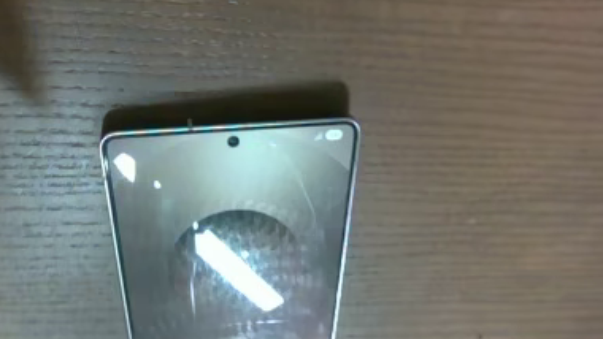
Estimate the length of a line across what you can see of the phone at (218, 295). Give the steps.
Actual size ≈ 7.7 cm
Endpoints: (124, 302), (341, 287)
Size in pixels = √((341 − 124)² + (302 − 287)²) = 218 px
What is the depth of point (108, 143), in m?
0.146
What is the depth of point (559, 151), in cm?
18.4
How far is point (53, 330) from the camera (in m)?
0.188
